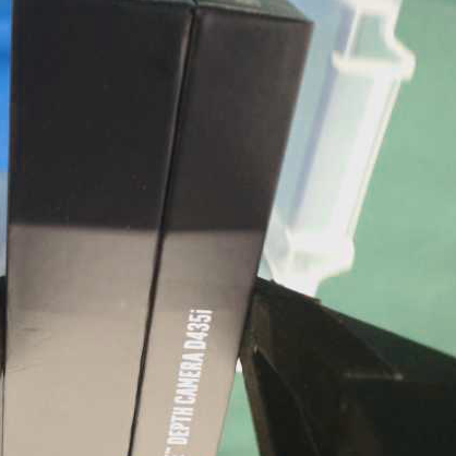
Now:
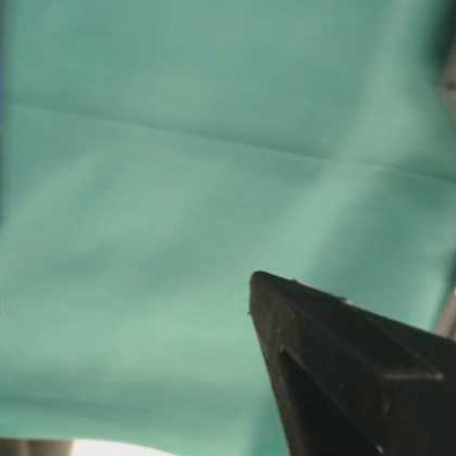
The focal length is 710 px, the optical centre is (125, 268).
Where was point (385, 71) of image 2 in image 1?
out of view
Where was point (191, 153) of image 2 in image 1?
hidden
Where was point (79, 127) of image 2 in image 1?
hidden
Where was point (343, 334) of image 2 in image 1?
on the gripper
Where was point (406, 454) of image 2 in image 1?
on the gripper
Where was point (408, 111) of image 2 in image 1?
out of view
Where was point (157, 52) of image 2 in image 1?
hidden
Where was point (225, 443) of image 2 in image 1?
out of view
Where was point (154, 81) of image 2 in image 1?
hidden
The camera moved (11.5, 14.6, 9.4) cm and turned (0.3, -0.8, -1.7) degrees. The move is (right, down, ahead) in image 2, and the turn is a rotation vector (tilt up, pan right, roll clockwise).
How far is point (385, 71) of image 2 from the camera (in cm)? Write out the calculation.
In image 1: out of view, so can't triangulate
Estimated depth ≈ 36.7 cm
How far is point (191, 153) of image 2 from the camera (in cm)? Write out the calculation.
In image 1: hidden, so can't triangulate
Estimated depth ≈ 39.7 cm
